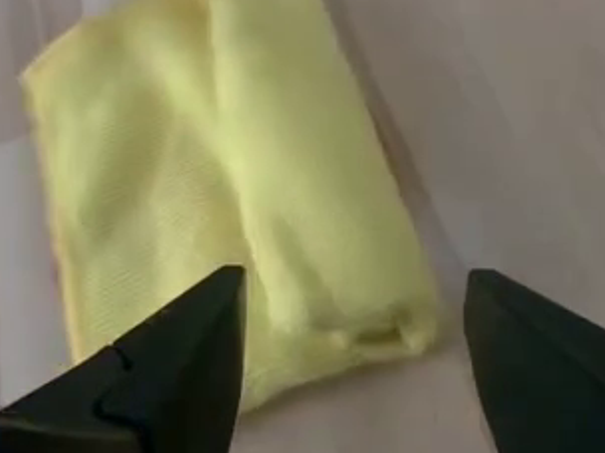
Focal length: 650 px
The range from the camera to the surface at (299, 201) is 16.5 cm.
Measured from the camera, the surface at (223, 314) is 8.7 cm away.
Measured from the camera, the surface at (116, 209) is 19.5 cm away.
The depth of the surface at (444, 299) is 17.1 cm.
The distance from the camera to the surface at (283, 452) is 16.9 cm.
